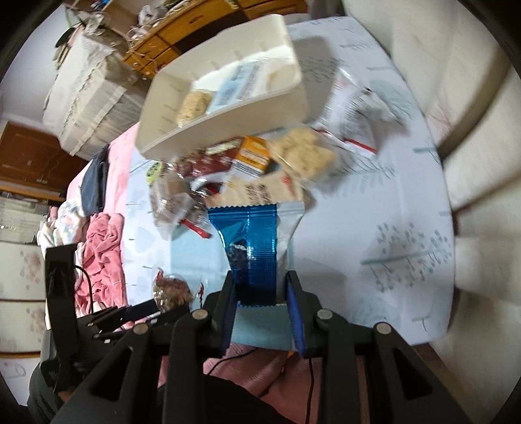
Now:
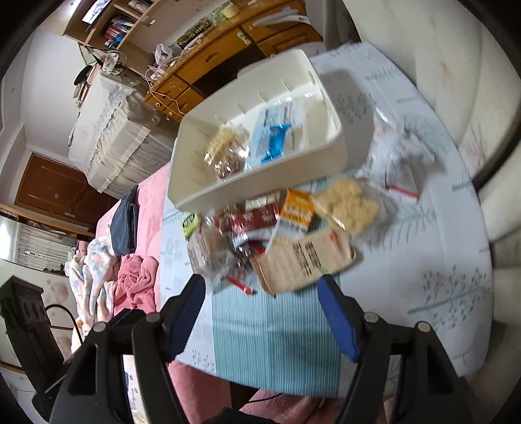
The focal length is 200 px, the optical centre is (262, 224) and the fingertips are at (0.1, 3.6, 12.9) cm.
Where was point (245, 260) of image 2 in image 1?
[202, 202]
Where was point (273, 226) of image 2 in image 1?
[230, 169]
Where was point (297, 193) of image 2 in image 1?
[254, 139]
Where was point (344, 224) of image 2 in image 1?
[296, 166]
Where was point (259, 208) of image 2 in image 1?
[218, 153]
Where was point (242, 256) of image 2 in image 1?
[199, 199]
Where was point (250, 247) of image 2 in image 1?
[207, 189]
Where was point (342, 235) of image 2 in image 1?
[295, 180]
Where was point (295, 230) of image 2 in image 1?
[250, 173]
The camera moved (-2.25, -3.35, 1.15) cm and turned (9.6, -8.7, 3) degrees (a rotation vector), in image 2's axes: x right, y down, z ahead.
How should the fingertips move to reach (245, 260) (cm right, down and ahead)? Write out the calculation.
Same point in image 1: (202, 202)
Lens distortion: small
Corrected for the turn = (202, 202) rotated by (-9.6, 8.7, -3) degrees = (234, 238)
Disparity in y = 238 - 260 = -22 px
Pixels from centre = 238 - 224 = 14 px
Depth = (focal length * move down - pixels from centre * move ahead) / disparity = (200 * (-3.35) - 14 * 1.15) / (-22) = (-670 - 16.1) / (-22) = -686.1 / (-22) = 31.2 cm
Right of the camera = (x - centre x) * depth / focal length = (245 - 262) * 31.2 / 200 = -2.7 cm
Down from the camera = (y - centre y) * depth / focal length = (260 - 224) * 31.2 / 200 = 5.6 cm
Offset = (right, down, depth) - fingertips = (-2.7, 5.6, 31.2) - (0.1, 3.6, 12.9) = (-2.8, 2.0, 18.3) cm
Between the fingers? no
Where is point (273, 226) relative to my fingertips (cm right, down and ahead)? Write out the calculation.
Same point in image 1: (230, 169)
Lens distortion: too large to triangulate
Depth by eye ≈ 29.5 cm
Right of the camera = (x - centre x) * depth / focal length = (273 - 262) * 29.5 / 200 = 1.6 cm
Down from the camera = (y - centre y) * depth / focal length = (226 - 224) * 29.5 / 200 = 0.3 cm
Offset = (right, down, depth) - fingertips = (1.6, 0.3, 29.5) - (0.1, 3.6, 12.9) = (1.5, -3.3, 16.6) cm
Between the fingers? no
